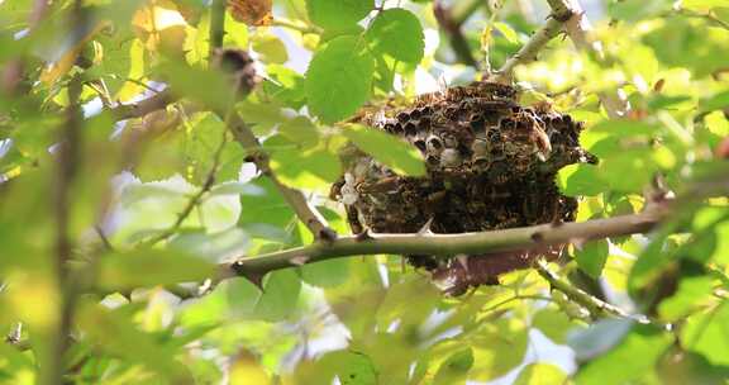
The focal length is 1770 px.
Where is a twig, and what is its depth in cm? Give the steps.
Pixel: (444, 242)
Opposite edges: (224, 265), (665, 215)
Span in the image = √((665 − 224)² + (265 − 215)²) = 444 px
Physical span ≈ 19.1 cm
Distance from the camera = focal length × physical span ÷ span in the image = 1770 × 19.1 ÷ 444 = 76.1 cm
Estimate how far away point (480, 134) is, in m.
1.041
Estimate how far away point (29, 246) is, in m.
0.546
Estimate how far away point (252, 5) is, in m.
1.035
